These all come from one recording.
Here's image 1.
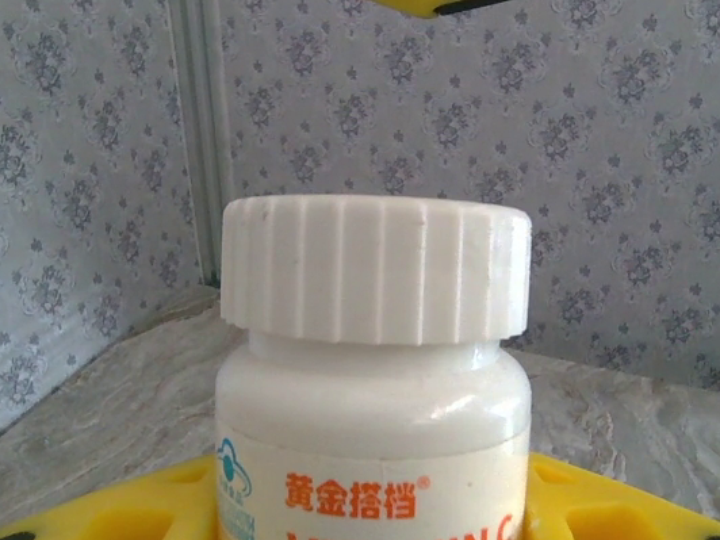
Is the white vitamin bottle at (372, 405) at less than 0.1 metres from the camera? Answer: yes
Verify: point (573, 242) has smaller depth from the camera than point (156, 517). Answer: no
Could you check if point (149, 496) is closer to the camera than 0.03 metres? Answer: no
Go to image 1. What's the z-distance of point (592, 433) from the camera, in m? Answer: 0.493 metres
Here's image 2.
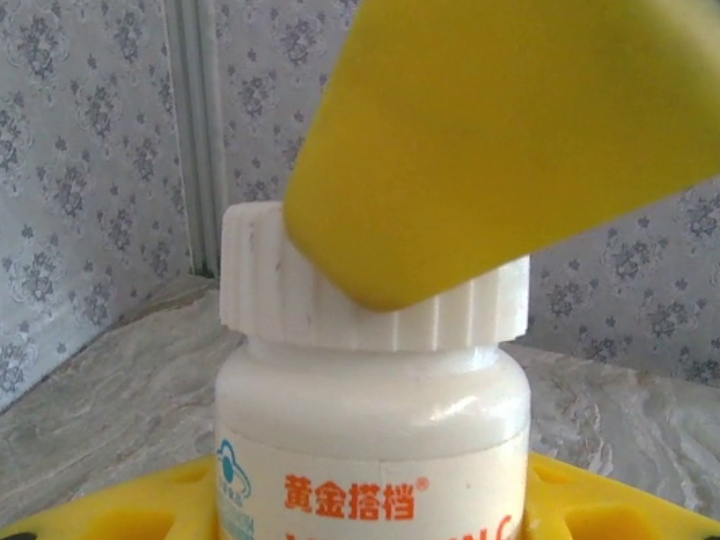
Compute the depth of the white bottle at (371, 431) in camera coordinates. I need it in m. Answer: 0.059 metres
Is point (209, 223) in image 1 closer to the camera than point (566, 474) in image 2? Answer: no
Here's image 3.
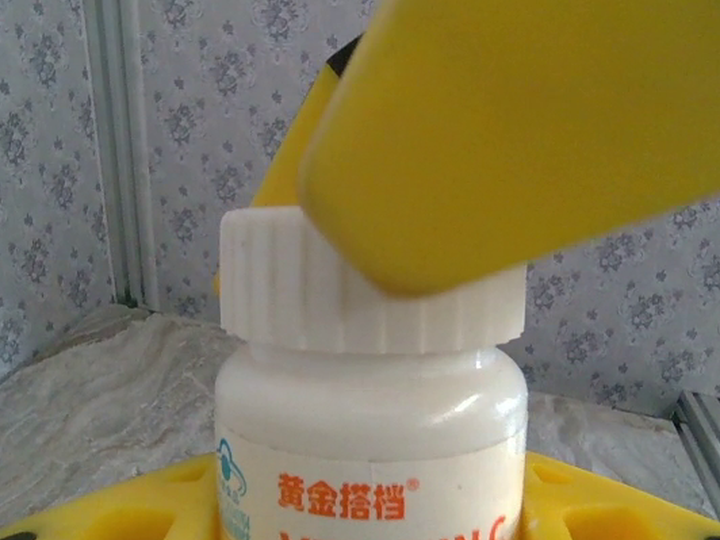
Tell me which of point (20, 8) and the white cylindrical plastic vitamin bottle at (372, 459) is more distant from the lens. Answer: point (20, 8)
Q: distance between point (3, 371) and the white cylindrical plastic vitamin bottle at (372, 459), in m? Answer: 0.610 metres
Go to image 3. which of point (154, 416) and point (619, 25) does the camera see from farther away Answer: point (154, 416)
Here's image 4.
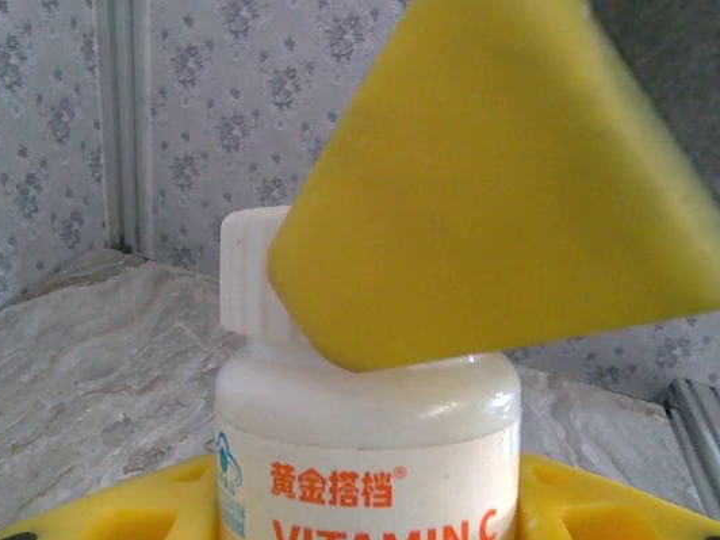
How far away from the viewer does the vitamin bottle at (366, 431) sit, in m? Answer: 0.061 metres
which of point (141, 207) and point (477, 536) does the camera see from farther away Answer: point (141, 207)
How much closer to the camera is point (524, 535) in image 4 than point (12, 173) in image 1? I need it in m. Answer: 0.377 metres
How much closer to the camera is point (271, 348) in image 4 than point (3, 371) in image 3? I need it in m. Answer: 0.470 metres
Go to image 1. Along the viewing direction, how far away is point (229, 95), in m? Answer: 0.657 metres
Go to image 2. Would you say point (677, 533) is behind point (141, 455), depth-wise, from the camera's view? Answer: no
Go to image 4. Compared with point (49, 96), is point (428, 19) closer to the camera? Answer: yes
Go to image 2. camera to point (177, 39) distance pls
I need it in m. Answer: 0.612 metres
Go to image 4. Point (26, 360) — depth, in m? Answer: 0.479 metres
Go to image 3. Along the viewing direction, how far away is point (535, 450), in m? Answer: 0.534 metres
